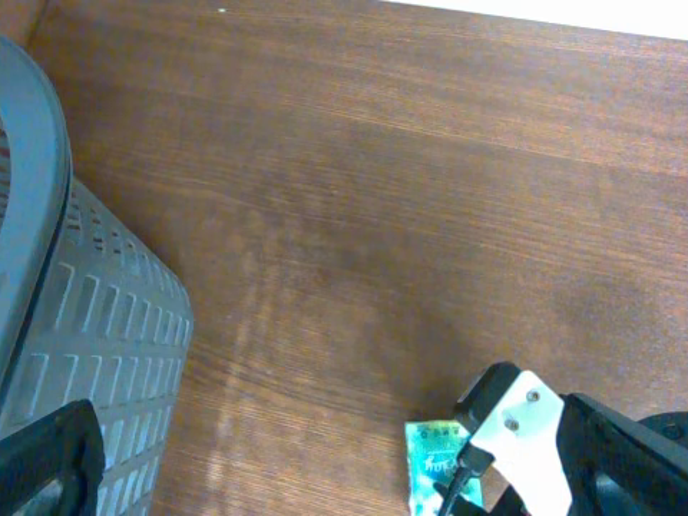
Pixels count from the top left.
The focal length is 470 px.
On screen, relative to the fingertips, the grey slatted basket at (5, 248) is higher.
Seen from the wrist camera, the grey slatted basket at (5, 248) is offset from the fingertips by 10.7 centimeters left.
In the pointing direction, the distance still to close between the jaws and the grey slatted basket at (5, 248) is 6.6 centimeters.
